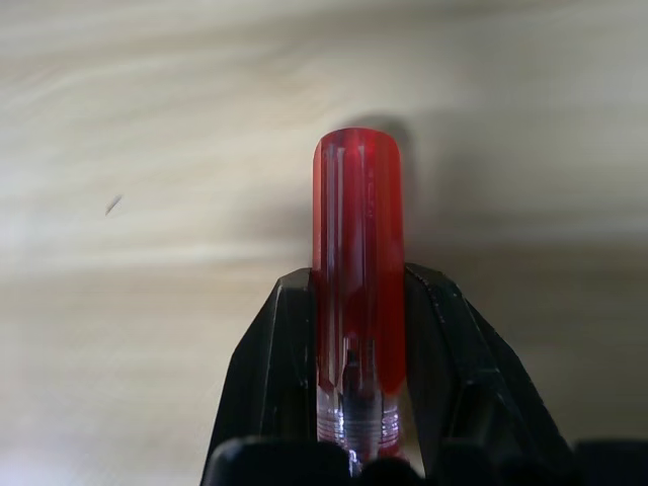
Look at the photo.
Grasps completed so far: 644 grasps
Operator: Is the spot at (x=183, y=55) in excess of 2 inches from the lens?
Robot: Yes.
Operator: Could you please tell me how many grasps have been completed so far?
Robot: So far, 644 grasps have been completed.
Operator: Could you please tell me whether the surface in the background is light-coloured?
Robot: Yes, it is light-coloured.
Operator: Given the screwdriver seen at (x=356, y=263) and the spot at (x=305, y=128), return the one farther from the camera.
Robot: The spot at (x=305, y=128).
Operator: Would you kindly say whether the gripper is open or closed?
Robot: The gripper is closed around an object.
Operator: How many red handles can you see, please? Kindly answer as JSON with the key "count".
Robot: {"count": 1}
